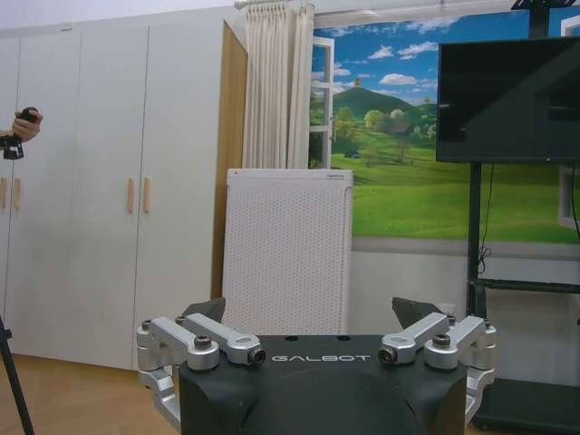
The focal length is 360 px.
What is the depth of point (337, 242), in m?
1.473
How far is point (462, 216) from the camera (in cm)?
185.4
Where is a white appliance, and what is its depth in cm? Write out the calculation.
Location: (288, 249)
Endpoints: (225, 249), (350, 254)
Size in pixels = sqrt((350 - 225)^2 + (254 - 249)^2) = 125 px
Real size: about 53.9 cm
Depth = focal length * real size / size in pixels = 360 * 53.9 / 125 = 155.2 cm
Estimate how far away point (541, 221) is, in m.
1.776
